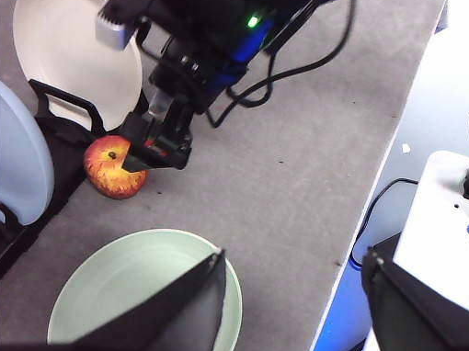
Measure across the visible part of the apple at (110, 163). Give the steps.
True span ≈ 8.0 cm
Edges: (96, 139), (130, 196)
Span in pixels = √((130 − 96)² + (196 − 139)²) = 66 px
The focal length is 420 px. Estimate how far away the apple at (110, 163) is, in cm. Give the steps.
Distance = focal length × true span / span in pixels = 420 × 8.0 / 66 = 50.9 cm
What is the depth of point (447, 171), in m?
0.561
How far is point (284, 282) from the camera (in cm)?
48.9
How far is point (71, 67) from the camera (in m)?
0.577
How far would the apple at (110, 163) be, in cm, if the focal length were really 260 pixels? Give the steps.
Distance = focal length × true span / span in pixels = 260 × 8.0 / 66 = 31.5 cm
